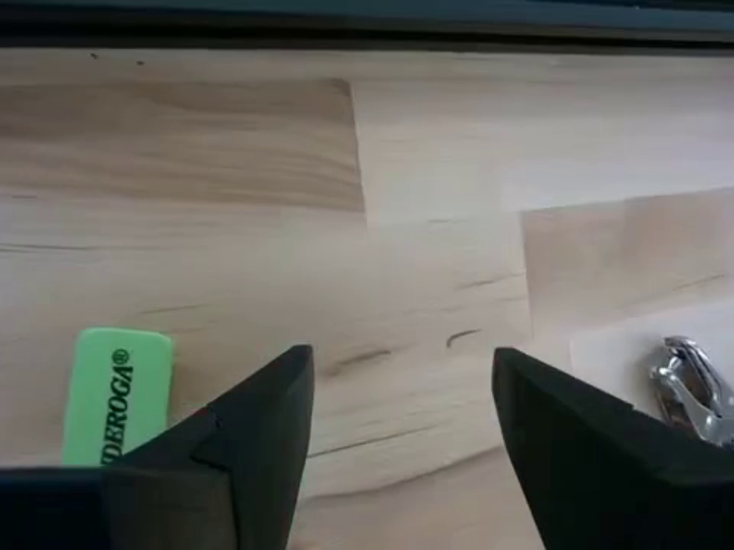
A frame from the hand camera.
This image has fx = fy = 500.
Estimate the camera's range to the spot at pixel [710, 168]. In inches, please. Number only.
7.8
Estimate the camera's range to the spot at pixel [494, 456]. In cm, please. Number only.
16.1
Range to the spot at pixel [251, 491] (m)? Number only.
0.066
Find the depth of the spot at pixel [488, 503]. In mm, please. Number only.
160
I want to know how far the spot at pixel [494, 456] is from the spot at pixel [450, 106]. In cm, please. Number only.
11.3
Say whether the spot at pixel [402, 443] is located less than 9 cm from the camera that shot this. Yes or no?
no
